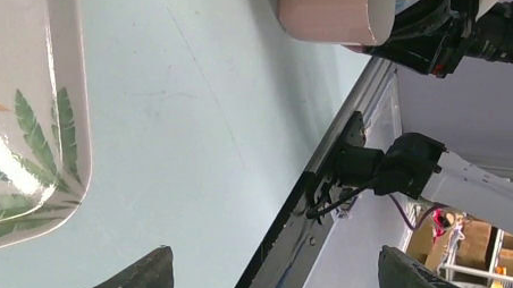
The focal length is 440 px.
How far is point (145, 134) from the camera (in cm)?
35.6
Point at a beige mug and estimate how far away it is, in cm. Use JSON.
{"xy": [343, 2], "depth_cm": 44.2}
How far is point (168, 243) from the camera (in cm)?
40.0
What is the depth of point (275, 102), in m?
0.517
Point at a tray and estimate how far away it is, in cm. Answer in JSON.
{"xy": [2, 143], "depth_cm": 25.8}
